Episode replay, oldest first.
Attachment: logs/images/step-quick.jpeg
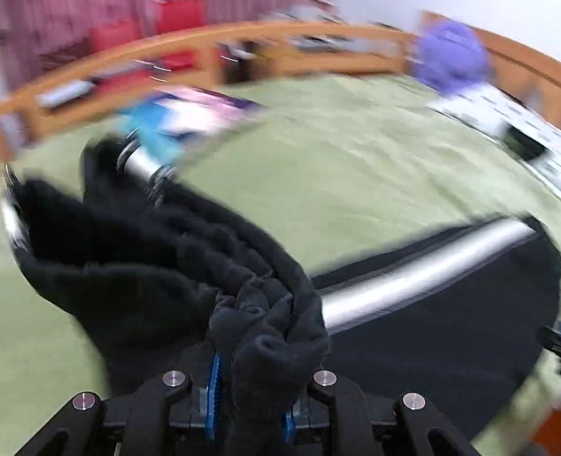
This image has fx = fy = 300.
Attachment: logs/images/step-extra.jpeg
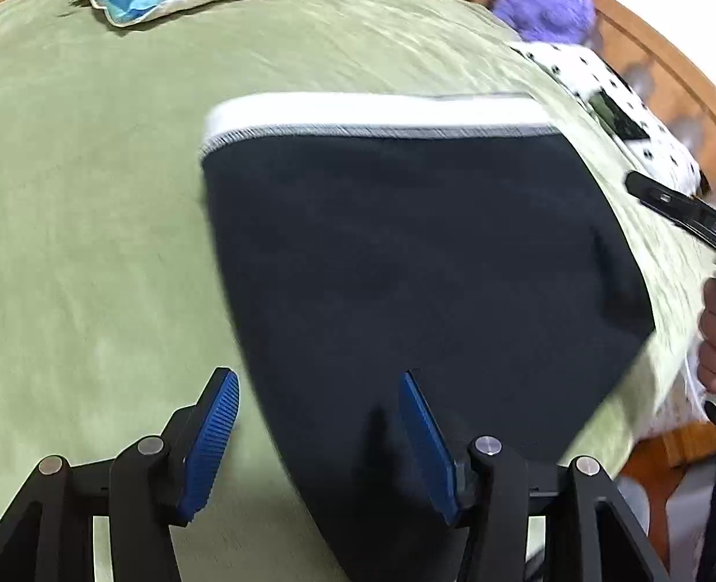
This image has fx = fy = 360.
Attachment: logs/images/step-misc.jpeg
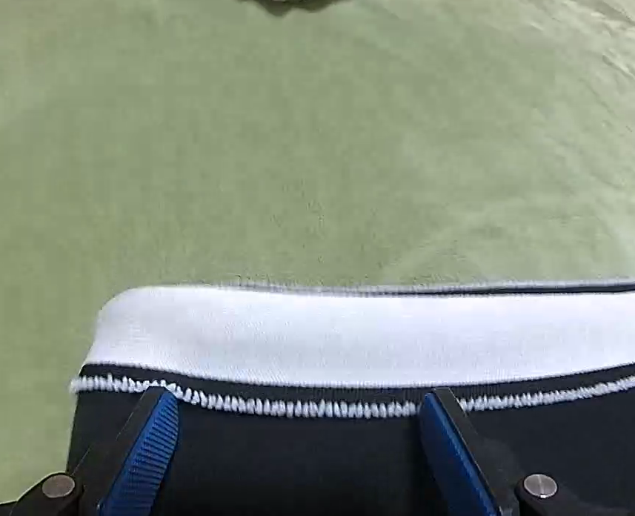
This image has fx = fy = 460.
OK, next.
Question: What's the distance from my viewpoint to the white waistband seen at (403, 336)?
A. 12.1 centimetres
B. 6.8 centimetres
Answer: A. 12.1 centimetres

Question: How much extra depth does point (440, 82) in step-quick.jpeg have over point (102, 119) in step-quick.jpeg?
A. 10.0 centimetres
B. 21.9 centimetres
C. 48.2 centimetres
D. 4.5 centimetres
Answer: B. 21.9 centimetres

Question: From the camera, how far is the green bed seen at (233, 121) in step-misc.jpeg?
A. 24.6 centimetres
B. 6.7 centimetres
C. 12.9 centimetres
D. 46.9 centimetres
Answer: A. 24.6 centimetres

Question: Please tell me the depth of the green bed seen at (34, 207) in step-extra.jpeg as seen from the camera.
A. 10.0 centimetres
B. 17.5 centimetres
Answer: B. 17.5 centimetres

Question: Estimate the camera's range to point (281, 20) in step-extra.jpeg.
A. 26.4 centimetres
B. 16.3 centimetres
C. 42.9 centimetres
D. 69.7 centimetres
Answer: C. 42.9 centimetres

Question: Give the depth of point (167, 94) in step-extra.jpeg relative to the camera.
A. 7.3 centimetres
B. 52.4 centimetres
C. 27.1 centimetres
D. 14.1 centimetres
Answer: C. 27.1 centimetres

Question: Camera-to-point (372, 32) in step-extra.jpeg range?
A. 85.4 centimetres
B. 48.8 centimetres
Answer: B. 48.8 centimetres

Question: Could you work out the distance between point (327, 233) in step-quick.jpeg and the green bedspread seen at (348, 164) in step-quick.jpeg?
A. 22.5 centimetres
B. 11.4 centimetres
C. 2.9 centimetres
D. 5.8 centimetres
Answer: A. 22.5 centimetres

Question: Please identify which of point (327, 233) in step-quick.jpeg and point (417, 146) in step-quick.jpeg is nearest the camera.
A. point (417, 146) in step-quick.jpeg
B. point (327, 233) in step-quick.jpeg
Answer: B. point (327, 233) in step-quick.jpeg

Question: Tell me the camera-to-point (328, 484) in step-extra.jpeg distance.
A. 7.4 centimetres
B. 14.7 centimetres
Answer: B. 14.7 centimetres

